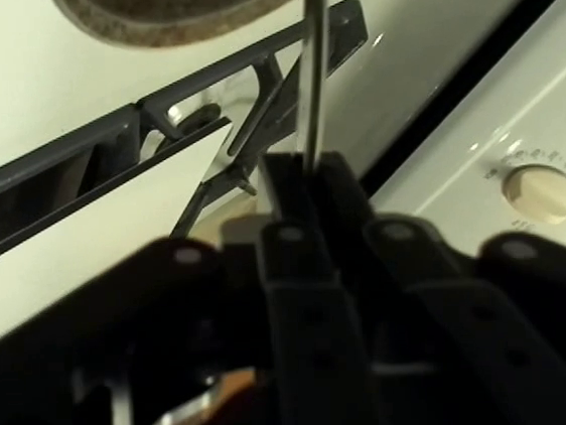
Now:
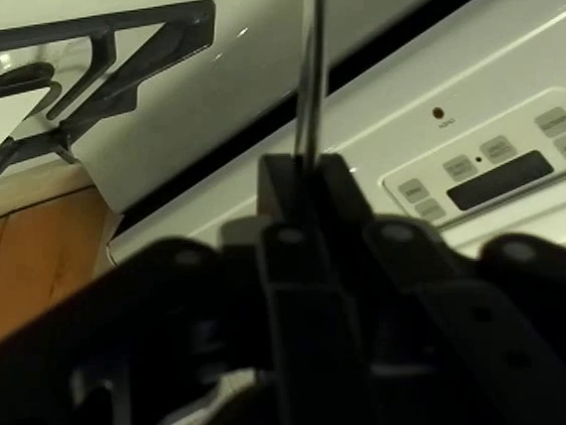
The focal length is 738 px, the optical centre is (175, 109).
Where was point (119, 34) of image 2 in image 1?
[279, 55]
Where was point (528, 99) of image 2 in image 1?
out of view
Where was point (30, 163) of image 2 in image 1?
[219, 203]
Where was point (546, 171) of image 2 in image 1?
out of view
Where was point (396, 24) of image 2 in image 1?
out of view
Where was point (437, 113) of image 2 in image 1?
out of view
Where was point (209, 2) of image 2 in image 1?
out of view
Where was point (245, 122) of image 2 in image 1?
[418, 106]
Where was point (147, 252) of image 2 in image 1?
on the gripper
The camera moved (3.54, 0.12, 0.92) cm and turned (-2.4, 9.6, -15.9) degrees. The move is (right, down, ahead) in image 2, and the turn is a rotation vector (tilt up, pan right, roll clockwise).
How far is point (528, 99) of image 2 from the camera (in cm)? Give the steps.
Same point in image 1: out of view, so can't triangulate
Depth ≈ 44.7 cm
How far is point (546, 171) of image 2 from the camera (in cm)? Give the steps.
Same point in image 1: out of view, so can't triangulate
Depth ≈ 46.3 cm
